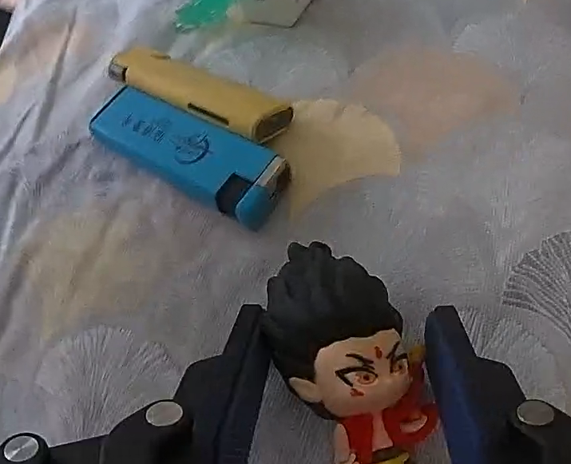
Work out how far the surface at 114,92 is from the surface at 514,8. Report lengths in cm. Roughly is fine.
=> 18 centimeters.
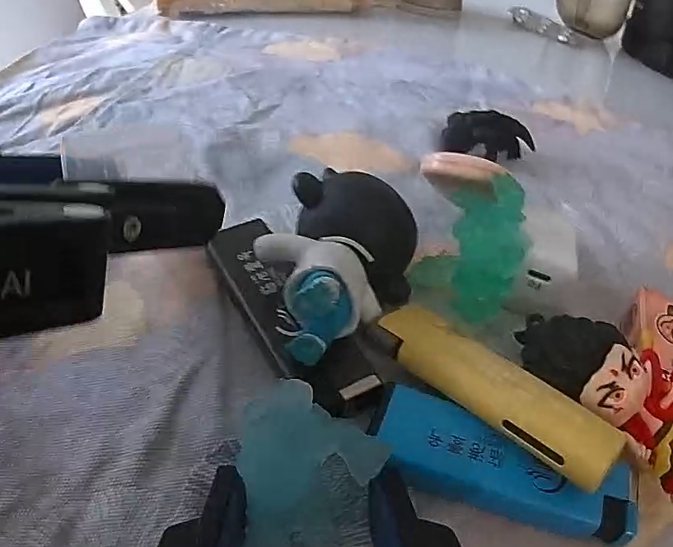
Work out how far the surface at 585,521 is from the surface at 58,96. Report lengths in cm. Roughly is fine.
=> 34 centimeters.
